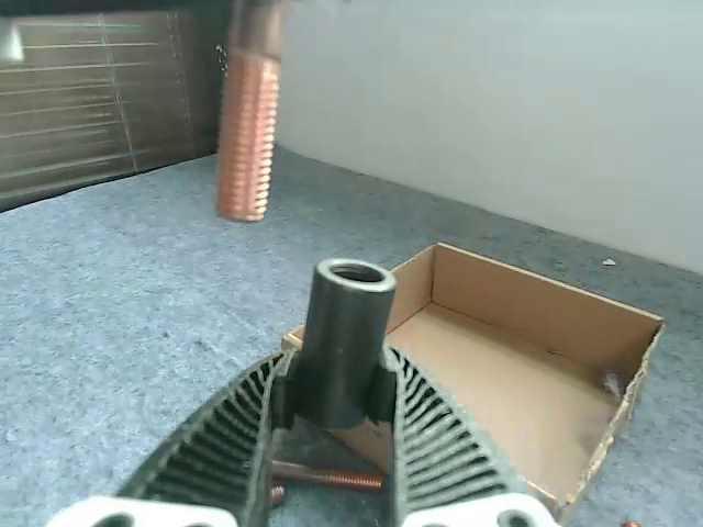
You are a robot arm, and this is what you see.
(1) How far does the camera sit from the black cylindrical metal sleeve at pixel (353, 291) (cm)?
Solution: 10.4 cm.
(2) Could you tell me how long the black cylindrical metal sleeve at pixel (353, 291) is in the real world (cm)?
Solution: 3.9 cm.
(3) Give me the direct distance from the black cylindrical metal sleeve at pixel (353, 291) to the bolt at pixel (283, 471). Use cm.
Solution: 17.6 cm.
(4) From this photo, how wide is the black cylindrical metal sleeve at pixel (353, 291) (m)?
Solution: 0.018 m.
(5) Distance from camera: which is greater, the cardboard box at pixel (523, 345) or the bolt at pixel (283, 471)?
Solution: The cardboard box.
